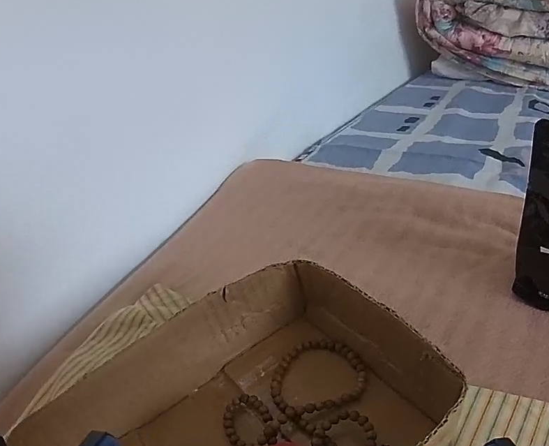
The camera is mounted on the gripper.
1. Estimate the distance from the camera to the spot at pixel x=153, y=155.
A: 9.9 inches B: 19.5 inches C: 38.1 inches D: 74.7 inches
B: 19.5 inches
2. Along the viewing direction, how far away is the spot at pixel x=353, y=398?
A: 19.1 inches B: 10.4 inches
B: 10.4 inches
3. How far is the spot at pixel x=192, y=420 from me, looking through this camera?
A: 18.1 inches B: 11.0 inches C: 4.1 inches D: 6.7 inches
B: 11.0 inches
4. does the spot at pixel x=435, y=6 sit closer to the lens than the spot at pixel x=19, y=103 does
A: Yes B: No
B: No
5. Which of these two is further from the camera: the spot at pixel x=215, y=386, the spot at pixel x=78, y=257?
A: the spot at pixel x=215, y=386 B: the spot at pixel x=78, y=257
B: the spot at pixel x=78, y=257
